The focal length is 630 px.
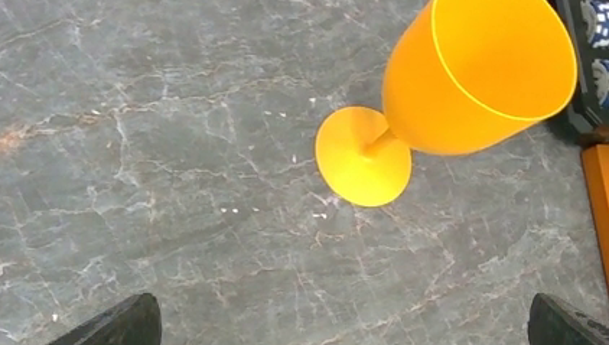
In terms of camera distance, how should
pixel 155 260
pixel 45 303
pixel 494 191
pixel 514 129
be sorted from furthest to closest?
pixel 494 191 > pixel 155 260 > pixel 45 303 > pixel 514 129

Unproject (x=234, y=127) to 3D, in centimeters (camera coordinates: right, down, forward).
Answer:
(-4.5, -2.8, 42.0)

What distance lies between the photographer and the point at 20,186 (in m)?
0.365

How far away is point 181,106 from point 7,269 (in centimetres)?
14.1

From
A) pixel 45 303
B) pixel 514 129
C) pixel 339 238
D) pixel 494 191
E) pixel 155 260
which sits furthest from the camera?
pixel 494 191

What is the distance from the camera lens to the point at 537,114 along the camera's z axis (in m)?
0.310

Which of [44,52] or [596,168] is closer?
[44,52]

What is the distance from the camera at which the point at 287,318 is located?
0.391m

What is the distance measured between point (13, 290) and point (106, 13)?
0.181 meters

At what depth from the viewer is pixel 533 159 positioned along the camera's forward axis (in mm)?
501

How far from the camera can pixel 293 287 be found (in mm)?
399

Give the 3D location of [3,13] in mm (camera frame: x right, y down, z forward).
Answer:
(-177, -93, 394)

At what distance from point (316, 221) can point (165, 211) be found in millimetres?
99

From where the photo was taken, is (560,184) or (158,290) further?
(560,184)

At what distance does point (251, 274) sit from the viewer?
1.289ft

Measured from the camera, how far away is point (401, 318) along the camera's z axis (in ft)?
1.370

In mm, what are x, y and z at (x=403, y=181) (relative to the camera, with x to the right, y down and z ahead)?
(72, 7, 450)

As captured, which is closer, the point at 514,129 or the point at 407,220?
the point at 514,129

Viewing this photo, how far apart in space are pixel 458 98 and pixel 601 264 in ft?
0.948

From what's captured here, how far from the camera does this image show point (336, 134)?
44.3cm

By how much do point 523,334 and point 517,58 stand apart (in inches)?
8.50

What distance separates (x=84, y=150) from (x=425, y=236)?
0.232 metres

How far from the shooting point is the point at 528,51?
1.099 feet
